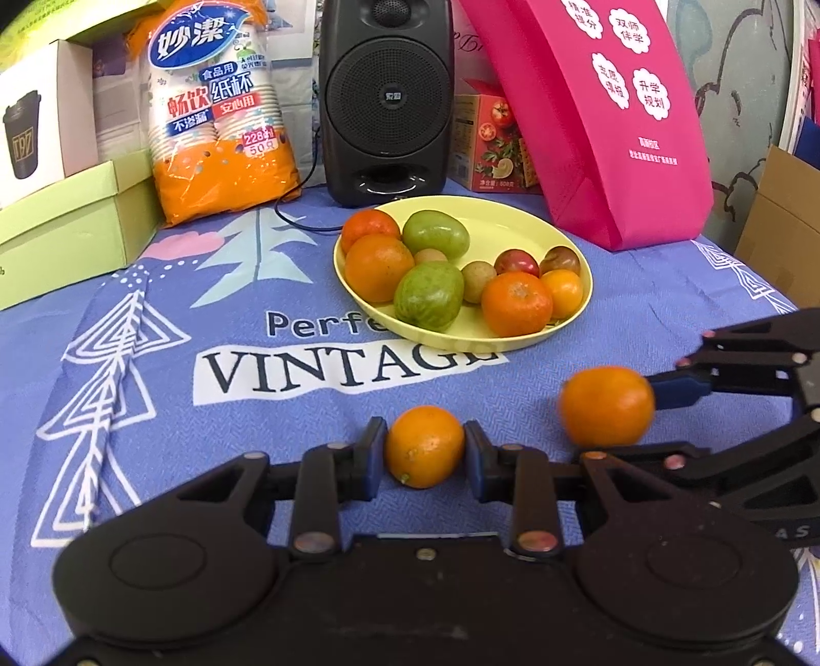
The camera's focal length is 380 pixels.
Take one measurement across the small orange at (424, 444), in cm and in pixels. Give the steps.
Actual size ≈ 3.3 cm
Edges: (410, 488), (437, 407)
Size in the image = √((437 − 410)² + (488 − 407)²) = 85 px
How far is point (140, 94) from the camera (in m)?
0.269
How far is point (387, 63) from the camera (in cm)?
27.4
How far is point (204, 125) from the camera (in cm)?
27.2
